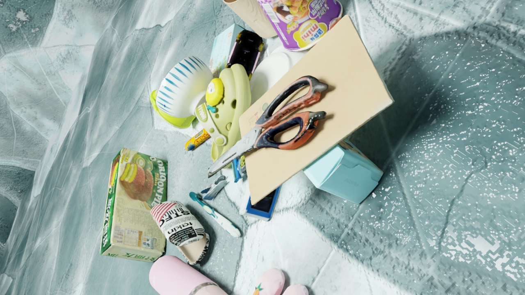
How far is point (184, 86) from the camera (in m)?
0.647
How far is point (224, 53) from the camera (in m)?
0.729
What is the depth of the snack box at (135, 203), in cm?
81.9
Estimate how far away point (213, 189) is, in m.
0.664
